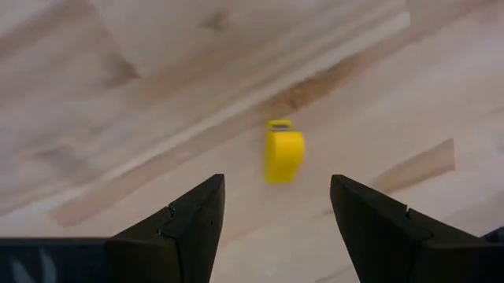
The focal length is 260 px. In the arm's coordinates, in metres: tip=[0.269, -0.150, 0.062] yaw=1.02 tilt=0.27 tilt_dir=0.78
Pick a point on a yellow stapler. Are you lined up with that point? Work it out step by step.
Yellow stapler: at (284, 138)
Spot straight below the gripper: (244, 136)
Offset right in the image ≈ 0.017 m
Offset up in the image ≈ 0.006 m
Image right, in the arm's axes = (cos(yaw), sin(yaw)) = (cos(1.02), sin(1.02)) = (0.523, 0.852)
Image up, in the arm's axes = (-sin(yaw), cos(yaw)) = (-0.852, 0.523)
Move = offset right × image right + offset up × image up = 0.017 × (0.523, 0.852) + 0.006 × (-0.852, 0.523) = (0.004, 0.018) m
Goal = tip + move = (0.269, -0.150) + (0.004, 0.018) = (0.273, -0.132) m
Length of the move = √(0.004² + 0.018²) = 0.018 m
Lined up (within 0.02 m)? 0.018 < 0.02, so yes
